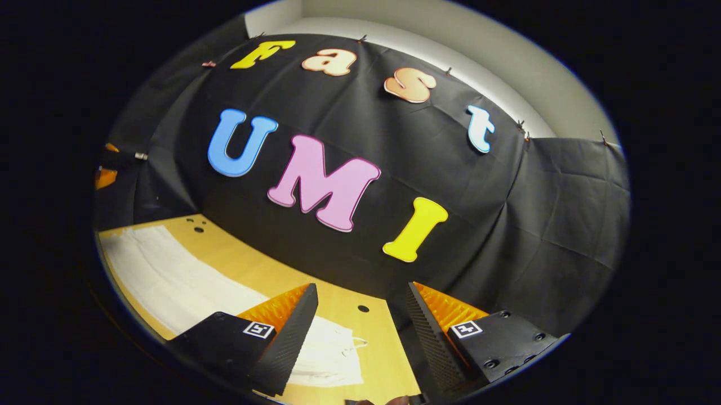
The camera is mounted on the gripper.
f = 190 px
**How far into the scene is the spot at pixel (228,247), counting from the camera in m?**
0.631m

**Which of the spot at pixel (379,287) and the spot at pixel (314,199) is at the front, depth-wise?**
the spot at pixel (314,199)

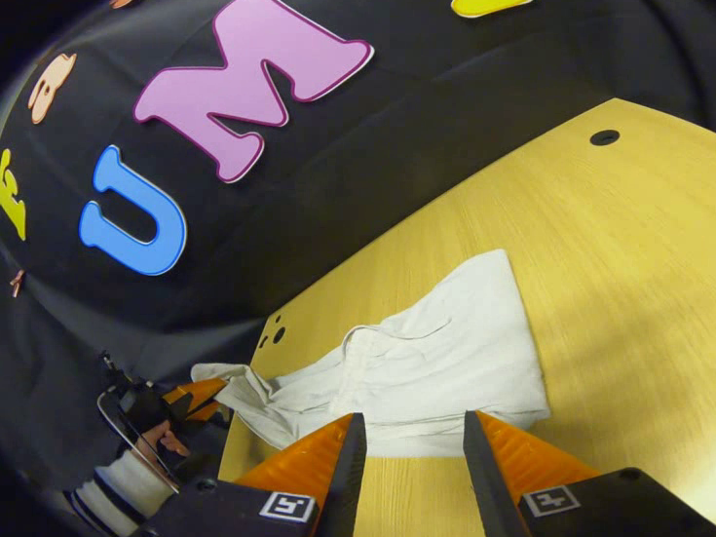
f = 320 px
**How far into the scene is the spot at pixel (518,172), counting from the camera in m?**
0.465m

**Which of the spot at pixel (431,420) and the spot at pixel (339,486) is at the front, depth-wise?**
the spot at pixel (339,486)

